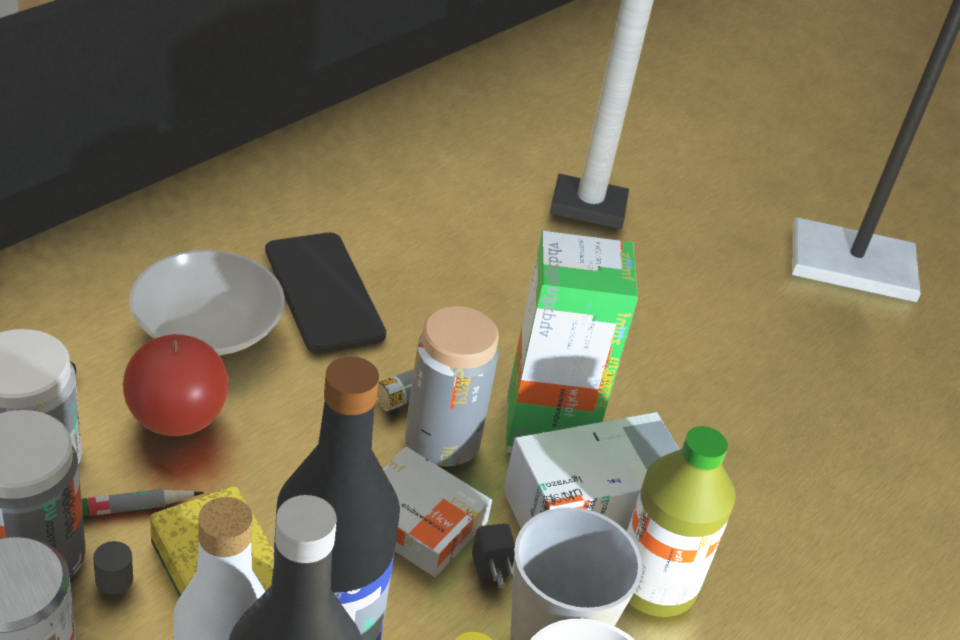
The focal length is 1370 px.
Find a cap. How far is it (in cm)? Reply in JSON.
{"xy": [113, 567], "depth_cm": 97.7}
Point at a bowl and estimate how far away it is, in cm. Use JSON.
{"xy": [208, 299], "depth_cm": 123.2}
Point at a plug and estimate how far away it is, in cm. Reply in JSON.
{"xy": [494, 552], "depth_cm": 102.6}
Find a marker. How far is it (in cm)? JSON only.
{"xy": [133, 501], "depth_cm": 104.2}
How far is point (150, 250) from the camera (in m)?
1.277
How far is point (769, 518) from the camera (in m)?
1.134
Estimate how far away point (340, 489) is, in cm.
80.0
